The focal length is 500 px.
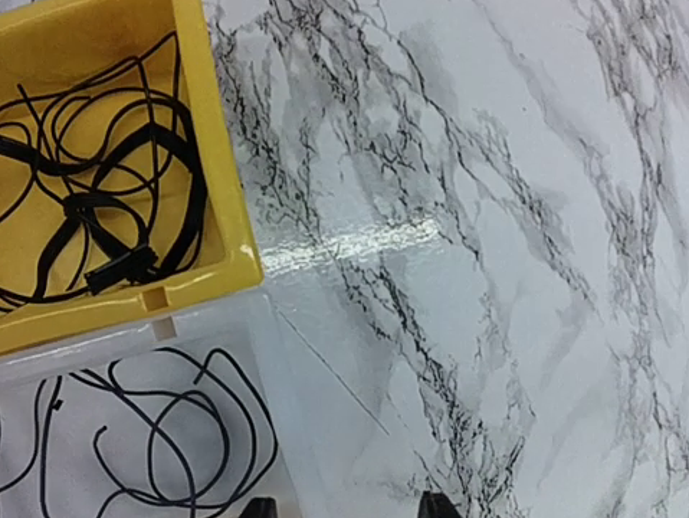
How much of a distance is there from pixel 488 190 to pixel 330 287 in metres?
0.098

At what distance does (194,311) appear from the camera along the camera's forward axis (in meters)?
0.148

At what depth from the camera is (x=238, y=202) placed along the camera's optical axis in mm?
152

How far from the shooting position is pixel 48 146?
0.192 m

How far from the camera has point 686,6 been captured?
0.299 metres

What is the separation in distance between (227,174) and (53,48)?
0.320ft

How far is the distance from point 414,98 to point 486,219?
0.073 m

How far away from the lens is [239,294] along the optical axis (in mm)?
151

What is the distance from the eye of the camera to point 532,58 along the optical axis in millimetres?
263

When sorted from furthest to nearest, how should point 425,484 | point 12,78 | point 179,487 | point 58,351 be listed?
point 425,484 → point 179,487 → point 12,78 → point 58,351

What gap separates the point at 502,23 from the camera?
260mm

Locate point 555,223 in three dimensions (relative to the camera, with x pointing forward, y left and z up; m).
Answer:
(0.261, -0.119, 0.020)

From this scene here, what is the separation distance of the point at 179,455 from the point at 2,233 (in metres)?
0.138

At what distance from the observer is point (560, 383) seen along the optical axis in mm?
259

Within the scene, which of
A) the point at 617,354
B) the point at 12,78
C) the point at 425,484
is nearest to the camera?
the point at 12,78

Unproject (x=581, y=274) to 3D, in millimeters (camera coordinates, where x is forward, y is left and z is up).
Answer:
(264, -137, -8)

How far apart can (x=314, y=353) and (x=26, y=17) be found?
0.190m

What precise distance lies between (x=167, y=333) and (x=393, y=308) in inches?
4.84

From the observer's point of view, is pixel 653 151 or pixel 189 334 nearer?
pixel 189 334

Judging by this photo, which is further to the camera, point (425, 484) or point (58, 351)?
point (425, 484)

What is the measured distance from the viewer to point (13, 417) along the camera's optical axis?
19.8 cm

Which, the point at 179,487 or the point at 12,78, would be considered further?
the point at 179,487

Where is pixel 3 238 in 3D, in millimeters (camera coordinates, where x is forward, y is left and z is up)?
(200, 164, 11)
